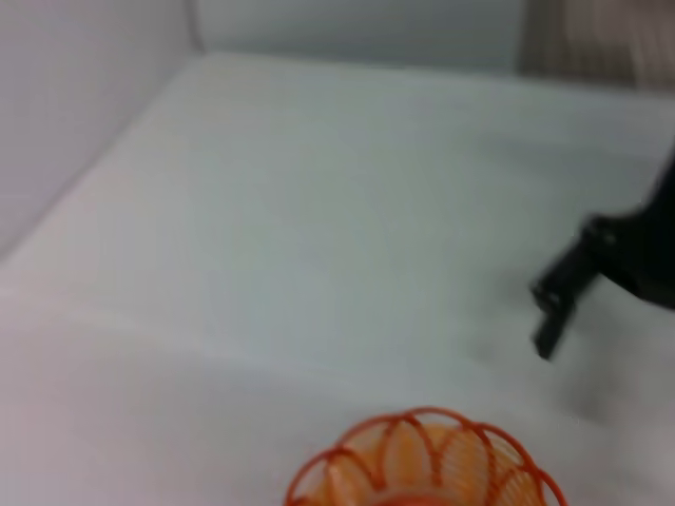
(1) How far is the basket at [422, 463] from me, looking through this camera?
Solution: Close to 0.317 metres.
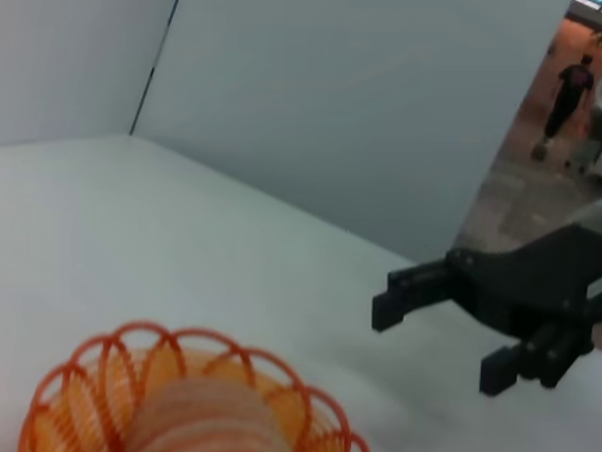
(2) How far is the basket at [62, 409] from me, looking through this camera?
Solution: Close to 0.326 metres.
